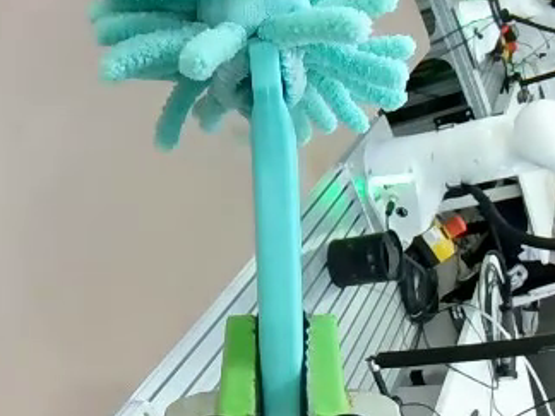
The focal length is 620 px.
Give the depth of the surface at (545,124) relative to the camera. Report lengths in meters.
0.914 m

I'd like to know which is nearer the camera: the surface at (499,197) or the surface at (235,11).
The surface at (235,11)

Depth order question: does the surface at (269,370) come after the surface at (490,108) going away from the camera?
No

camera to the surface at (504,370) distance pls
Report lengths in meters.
1.303 m

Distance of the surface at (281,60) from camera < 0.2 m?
Yes

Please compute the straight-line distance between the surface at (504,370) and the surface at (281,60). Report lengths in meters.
1.342 m

